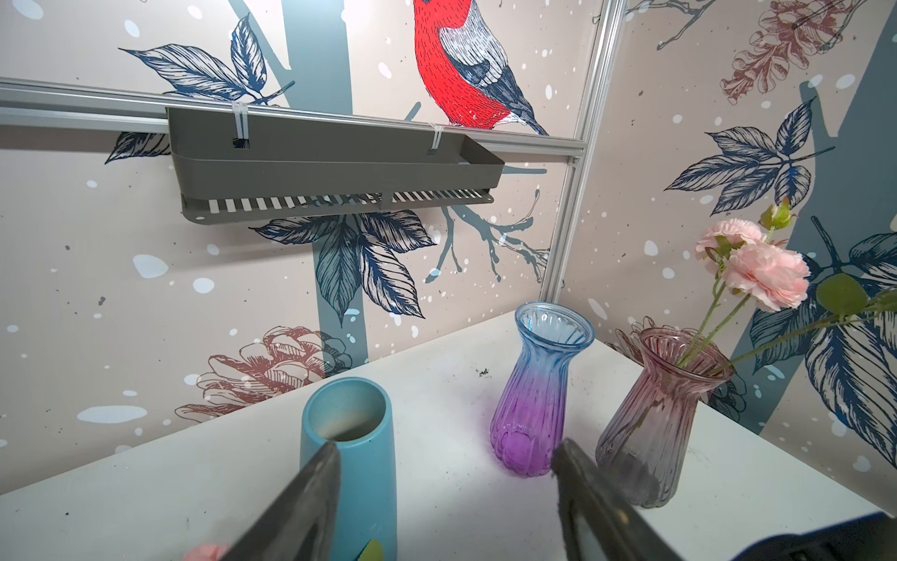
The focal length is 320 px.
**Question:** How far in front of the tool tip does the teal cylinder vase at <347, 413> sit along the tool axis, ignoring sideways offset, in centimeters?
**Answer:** 15.1 cm.

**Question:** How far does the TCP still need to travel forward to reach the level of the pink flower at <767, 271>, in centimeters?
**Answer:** 23.7 cm.

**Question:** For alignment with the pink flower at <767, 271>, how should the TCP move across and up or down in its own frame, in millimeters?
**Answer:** Right 348 mm and down 62 mm.

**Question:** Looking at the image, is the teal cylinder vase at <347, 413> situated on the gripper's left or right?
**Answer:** Left.

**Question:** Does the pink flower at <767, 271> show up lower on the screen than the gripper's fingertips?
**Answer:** No.

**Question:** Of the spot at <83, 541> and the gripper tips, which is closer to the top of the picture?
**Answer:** The gripper tips.

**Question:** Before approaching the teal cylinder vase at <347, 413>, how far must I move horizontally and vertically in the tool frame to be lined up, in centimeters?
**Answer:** Left 9.1 cm and down 15.7 cm.

